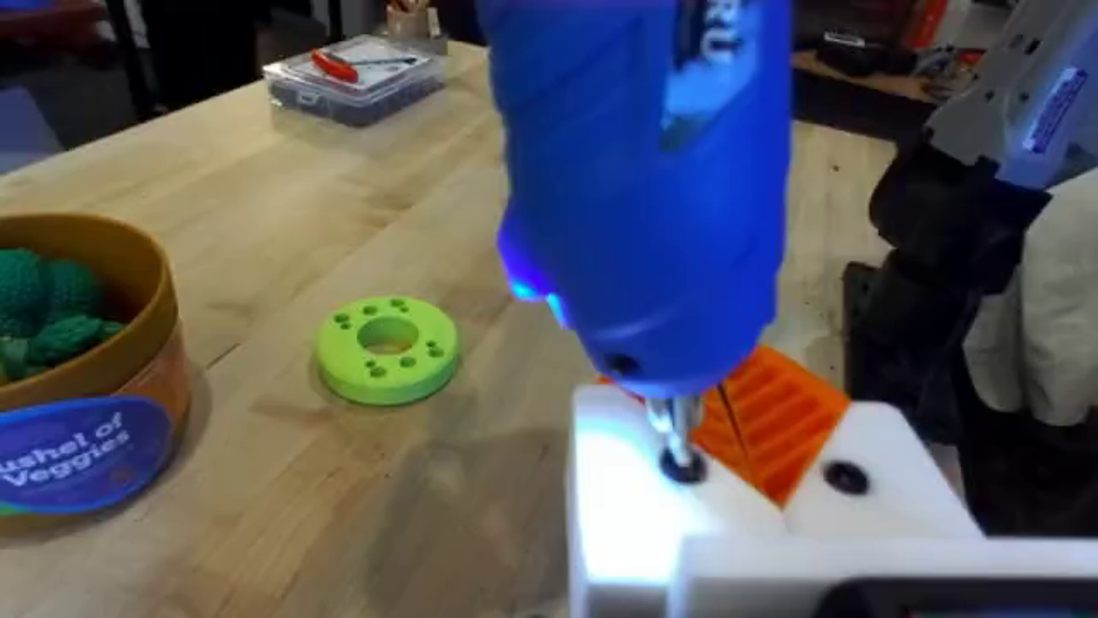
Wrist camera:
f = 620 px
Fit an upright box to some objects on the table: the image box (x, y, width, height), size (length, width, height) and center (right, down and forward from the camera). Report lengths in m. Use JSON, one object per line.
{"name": "green round disc", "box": [316, 297, 142, 108], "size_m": [0.087, 0.082, 0.020], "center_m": [-0.102, 0.027, 0.395]}

